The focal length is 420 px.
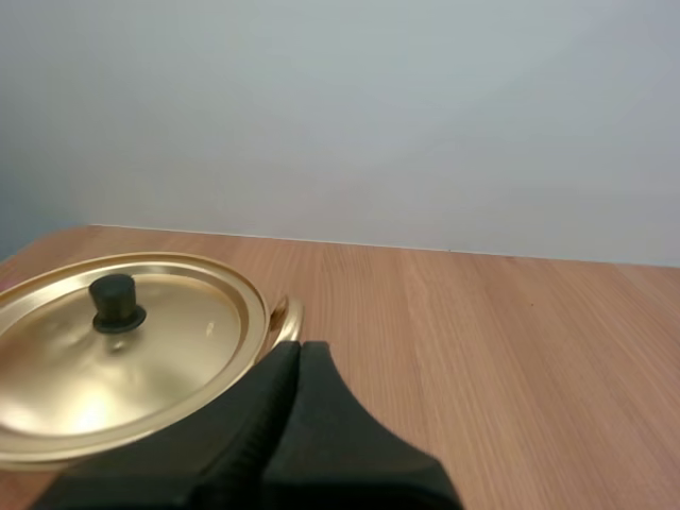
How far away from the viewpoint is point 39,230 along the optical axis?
1.653 ft

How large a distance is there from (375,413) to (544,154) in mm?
333

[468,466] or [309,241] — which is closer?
[468,466]

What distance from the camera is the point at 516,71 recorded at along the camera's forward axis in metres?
0.408

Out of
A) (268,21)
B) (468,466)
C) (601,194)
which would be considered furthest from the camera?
(601,194)

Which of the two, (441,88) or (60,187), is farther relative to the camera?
(60,187)

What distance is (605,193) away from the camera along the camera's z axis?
46.6 cm

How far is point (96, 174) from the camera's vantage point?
46.8 cm

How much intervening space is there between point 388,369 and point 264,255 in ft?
0.699

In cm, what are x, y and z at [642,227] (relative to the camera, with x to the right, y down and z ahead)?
(34.8, -3.1, 48.3)

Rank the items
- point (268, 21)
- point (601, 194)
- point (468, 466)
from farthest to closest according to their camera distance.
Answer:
point (601, 194) > point (268, 21) > point (468, 466)

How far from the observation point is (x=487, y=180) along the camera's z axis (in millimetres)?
462

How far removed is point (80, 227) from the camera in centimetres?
50.1

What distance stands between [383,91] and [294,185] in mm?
139

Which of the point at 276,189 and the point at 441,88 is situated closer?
the point at 441,88

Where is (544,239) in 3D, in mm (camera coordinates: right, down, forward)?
(237, -17, 495)

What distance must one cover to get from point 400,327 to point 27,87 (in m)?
0.447

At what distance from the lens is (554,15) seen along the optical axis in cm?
38.3

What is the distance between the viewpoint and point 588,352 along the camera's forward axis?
35.6 centimetres

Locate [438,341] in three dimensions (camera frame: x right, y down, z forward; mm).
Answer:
(79, 76, 360)

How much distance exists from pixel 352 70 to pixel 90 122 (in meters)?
0.284

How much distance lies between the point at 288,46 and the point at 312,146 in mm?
100

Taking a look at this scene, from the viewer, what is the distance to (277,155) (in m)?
0.454
